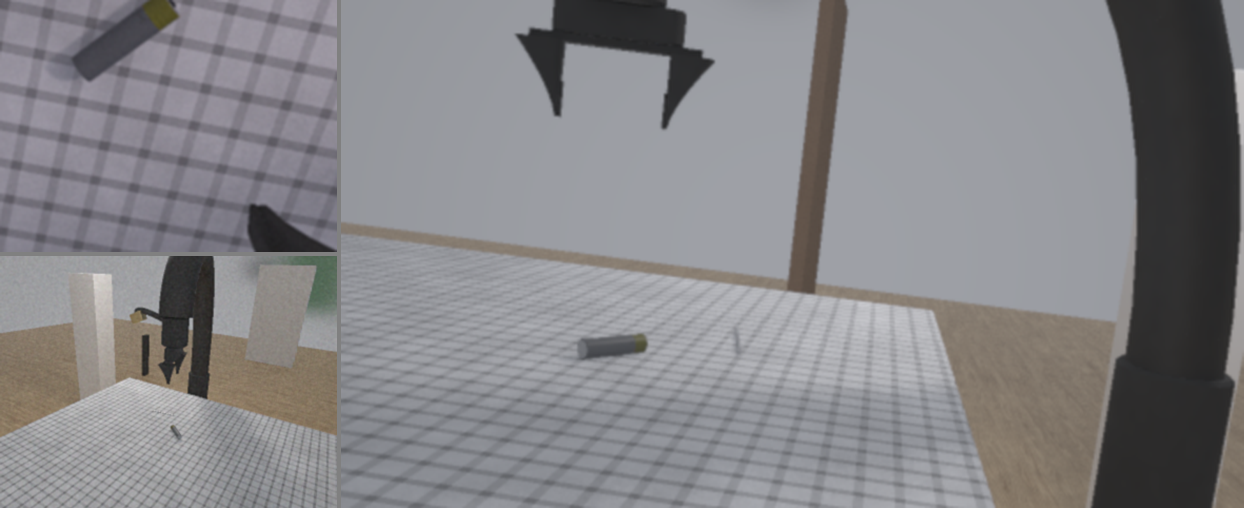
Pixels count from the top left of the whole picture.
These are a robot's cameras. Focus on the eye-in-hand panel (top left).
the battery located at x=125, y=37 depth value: 0.288 m
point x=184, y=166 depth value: 0.336 m
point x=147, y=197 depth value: 0.342 m
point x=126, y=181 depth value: 0.336 m
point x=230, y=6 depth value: 0.301 m
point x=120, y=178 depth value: 0.335 m
